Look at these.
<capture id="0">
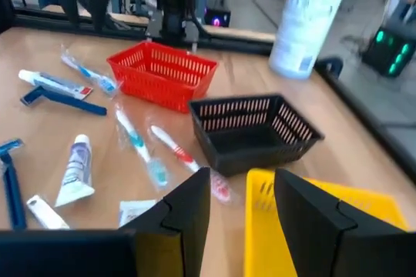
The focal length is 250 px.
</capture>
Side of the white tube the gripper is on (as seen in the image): right
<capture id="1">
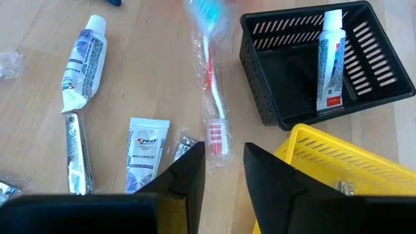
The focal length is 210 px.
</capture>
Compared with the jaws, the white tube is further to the right in the image.
